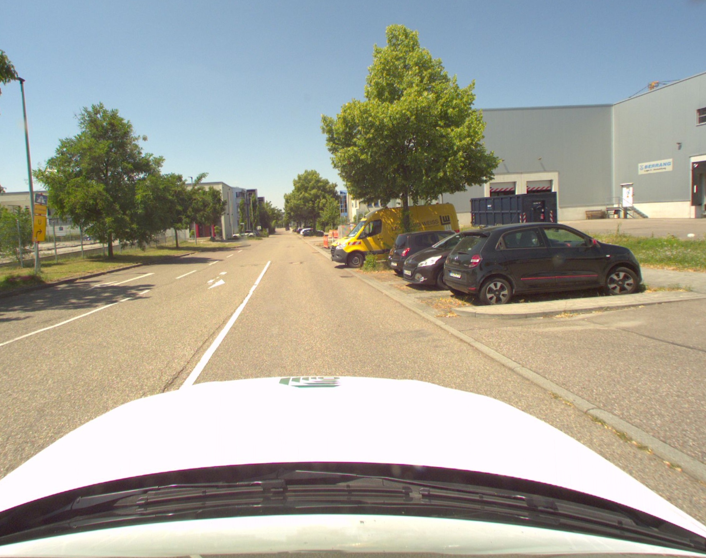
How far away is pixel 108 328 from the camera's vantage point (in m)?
6.49

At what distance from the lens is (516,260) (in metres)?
7.63

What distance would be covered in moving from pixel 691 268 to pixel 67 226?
1061 inches

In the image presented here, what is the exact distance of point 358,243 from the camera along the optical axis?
16674 mm

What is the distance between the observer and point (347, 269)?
16.4m

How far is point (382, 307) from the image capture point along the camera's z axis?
8.32m

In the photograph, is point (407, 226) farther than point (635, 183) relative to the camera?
No

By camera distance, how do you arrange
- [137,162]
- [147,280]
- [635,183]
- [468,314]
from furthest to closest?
[635,183]
[137,162]
[147,280]
[468,314]

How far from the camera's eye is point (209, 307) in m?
8.56

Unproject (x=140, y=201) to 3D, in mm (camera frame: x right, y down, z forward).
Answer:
(-11483, -4040, 18412)

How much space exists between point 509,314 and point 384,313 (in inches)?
85.4

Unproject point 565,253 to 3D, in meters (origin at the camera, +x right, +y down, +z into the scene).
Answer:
(3.99, -0.52, 7.75)

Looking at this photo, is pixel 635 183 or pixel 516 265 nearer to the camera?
pixel 516 265

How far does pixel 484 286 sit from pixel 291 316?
3.74m

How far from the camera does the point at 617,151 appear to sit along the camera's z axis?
39.6 metres

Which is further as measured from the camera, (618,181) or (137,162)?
(618,181)

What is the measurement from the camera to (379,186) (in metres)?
14.1

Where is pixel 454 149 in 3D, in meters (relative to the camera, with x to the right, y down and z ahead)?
(3.35, -4.34, 12.76)

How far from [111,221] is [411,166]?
610 inches

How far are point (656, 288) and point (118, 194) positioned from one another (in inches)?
875

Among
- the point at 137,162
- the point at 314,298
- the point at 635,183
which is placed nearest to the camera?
the point at 314,298

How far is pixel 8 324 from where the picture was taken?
7.01 meters

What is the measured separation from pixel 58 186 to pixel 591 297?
22.8m
